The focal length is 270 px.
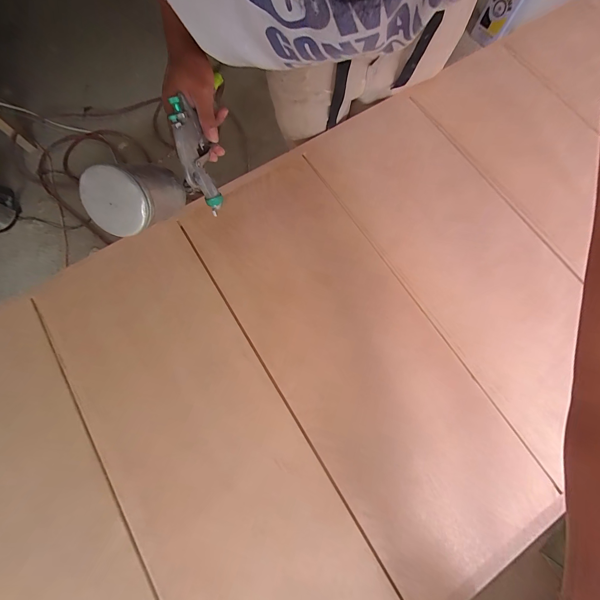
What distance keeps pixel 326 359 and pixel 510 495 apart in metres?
0.353

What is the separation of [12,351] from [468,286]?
35.00 inches

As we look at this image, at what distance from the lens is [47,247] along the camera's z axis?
1.209 meters

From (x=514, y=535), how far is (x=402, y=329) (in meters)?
0.350

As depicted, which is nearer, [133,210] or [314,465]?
[133,210]

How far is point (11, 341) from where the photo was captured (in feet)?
1.694

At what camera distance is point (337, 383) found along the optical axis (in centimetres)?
45.5

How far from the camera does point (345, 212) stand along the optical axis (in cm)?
53.6

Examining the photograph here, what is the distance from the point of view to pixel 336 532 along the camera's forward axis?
40.9cm

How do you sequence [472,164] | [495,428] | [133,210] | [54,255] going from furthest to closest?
[54,255], [472,164], [495,428], [133,210]

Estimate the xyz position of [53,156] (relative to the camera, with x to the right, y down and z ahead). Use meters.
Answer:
(-1.221, -0.711, 1.328)

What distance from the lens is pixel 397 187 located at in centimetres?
56.3

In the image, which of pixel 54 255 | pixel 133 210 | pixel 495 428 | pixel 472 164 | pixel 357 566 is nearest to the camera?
pixel 133 210

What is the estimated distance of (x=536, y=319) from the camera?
48.3 cm

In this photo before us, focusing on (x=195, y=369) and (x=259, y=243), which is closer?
(x=195, y=369)

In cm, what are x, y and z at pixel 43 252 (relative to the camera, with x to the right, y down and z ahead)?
(-114.1, -21.3, 119.5)

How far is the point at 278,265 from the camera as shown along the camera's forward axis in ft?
1.696

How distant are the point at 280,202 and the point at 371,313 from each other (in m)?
0.288

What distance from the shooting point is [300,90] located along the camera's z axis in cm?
50.8

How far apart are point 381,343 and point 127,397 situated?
1.442 ft

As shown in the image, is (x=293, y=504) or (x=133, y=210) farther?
(x=293, y=504)

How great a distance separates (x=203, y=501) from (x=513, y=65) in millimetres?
1116

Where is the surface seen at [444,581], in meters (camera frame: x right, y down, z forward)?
(0.214, 0.418, 0.398)
